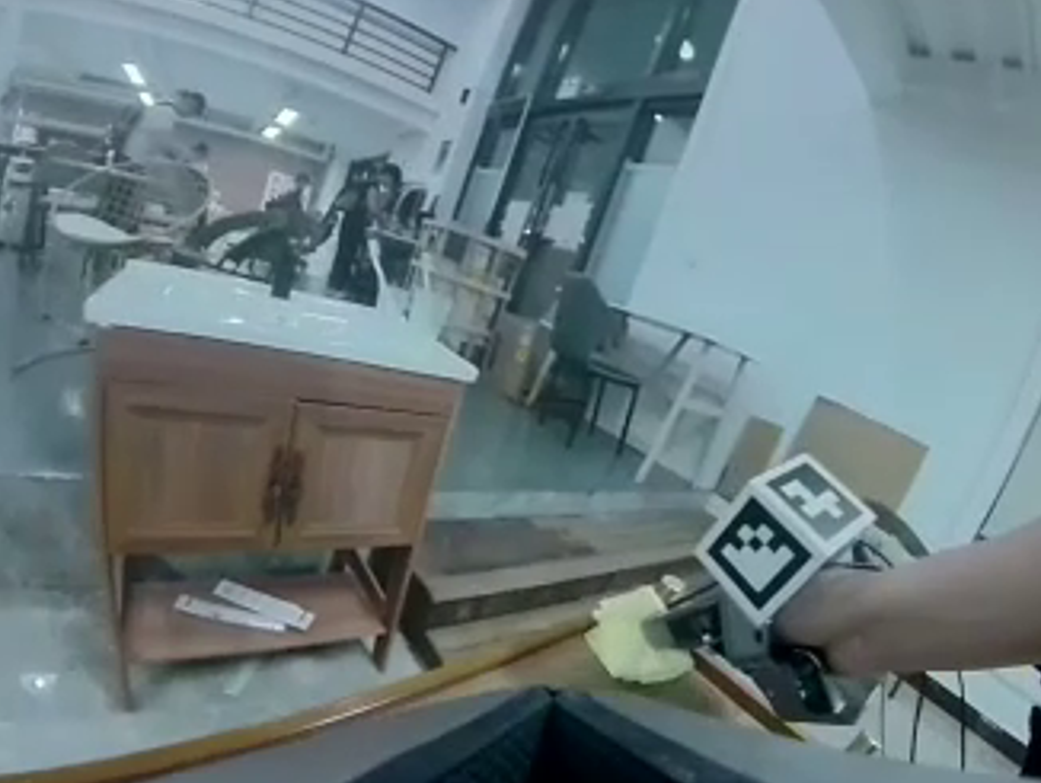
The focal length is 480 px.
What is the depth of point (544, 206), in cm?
418.5
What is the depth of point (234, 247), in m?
1.547
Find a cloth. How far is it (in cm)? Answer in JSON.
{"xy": [630, 631], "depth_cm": 38.5}
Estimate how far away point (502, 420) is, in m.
2.416
